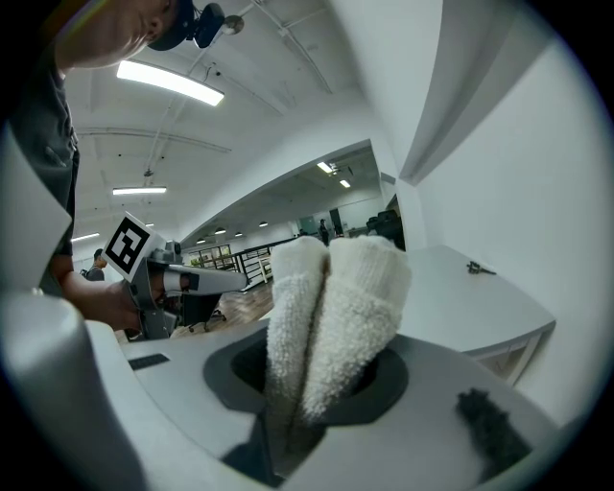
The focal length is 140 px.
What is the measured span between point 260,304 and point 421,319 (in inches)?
104.87

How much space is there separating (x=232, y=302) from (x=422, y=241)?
141.42 inches

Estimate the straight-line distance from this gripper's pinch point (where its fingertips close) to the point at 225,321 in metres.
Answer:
2.64

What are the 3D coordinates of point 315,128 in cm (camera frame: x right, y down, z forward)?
(9.0, -185.5, 186.7)

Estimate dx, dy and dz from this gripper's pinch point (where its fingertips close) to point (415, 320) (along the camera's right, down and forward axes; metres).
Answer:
(0.319, 0.162, 0.234)

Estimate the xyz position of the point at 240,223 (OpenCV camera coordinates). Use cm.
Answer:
(-308.2, -105.3, 605.9)

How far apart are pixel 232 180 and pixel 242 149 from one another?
73.4 centimetres

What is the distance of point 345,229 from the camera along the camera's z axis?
20.485 ft

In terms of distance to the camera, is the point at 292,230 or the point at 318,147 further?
the point at 292,230

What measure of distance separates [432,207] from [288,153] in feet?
7.20

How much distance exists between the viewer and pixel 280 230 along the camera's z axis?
5768mm

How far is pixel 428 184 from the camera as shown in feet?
3.20

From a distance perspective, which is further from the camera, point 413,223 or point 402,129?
point 413,223

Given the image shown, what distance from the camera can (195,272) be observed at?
6.22 inches

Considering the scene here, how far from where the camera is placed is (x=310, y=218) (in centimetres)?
589.8

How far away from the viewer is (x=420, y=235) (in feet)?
4.76

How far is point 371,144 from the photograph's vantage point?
1.53 metres

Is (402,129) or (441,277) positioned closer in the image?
(441,277)

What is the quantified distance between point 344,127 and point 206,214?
4094 millimetres

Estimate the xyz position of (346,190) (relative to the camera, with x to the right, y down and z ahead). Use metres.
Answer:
(1.624, -2.477, 5.918)

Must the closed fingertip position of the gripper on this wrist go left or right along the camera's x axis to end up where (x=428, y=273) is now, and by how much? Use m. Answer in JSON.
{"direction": "right", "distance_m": 0.587}

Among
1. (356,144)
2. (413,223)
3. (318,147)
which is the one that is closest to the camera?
(413,223)

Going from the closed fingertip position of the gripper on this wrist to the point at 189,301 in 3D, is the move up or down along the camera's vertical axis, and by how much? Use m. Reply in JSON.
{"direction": "down", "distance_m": 0.025}

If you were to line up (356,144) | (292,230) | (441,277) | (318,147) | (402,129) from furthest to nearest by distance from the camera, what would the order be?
1. (292,230)
2. (318,147)
3. (356,144)
4. (402,129)
5. (441,277)

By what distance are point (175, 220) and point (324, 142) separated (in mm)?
6795

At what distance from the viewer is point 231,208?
10.769 ft

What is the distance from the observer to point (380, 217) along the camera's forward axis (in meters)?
2.32
